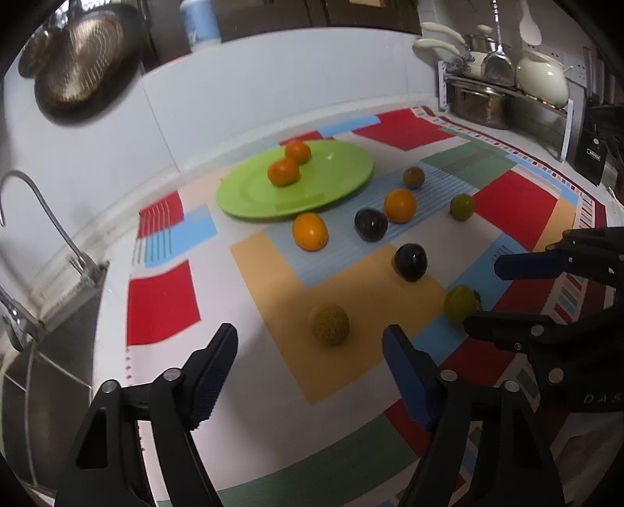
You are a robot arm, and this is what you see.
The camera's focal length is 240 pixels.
Operator: Farther one, the round lime-green plastic plate or the stemless orange fruit @ 311,234?
Robot: round lime-green plastic plate
Operator: gripper aperture needed for the stemless orange fruit @ 311,234, in m?
Robot: 0.029
Operator: Looking at the yellow-green fruit @ 330,321, how wide is it, in m?
Robot: 0.024
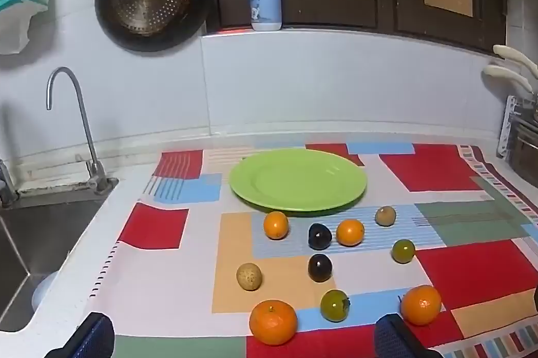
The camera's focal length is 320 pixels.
Operator: Farther one, the green plate or the stemless orange fruit @ 274,321?
Robot: green plate
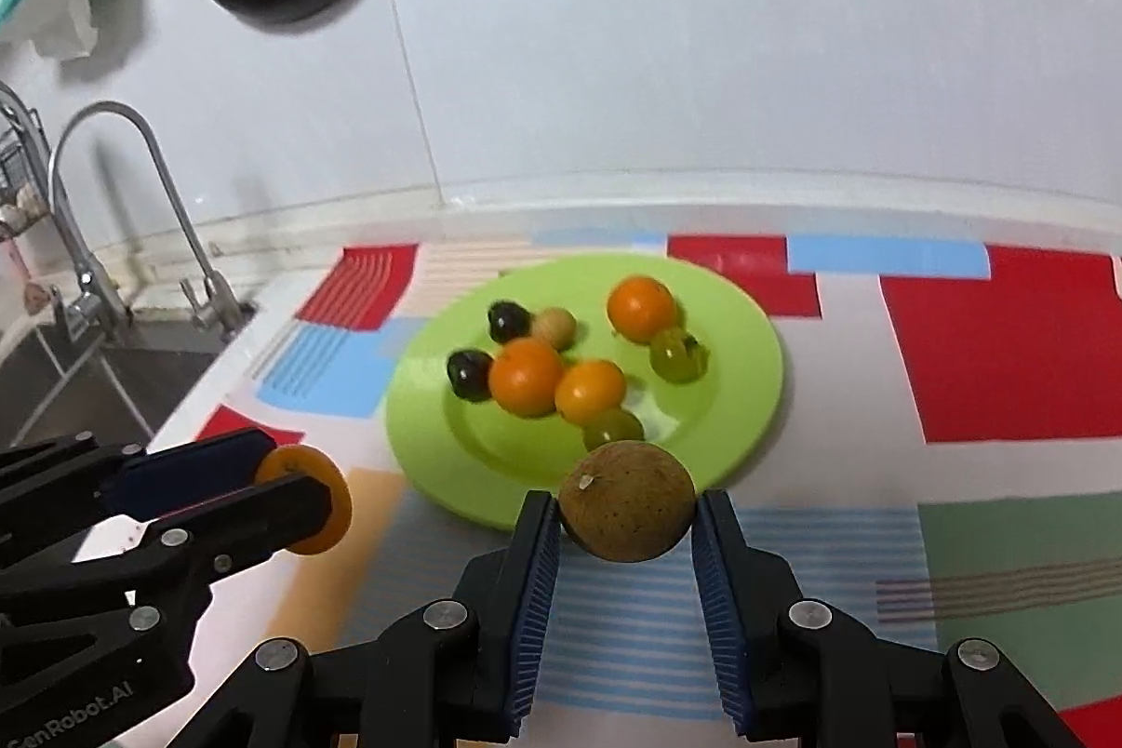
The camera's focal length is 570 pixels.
Operator: Farther one, the green plate or the brown round fruit @ 629,500?
Robot: green plate
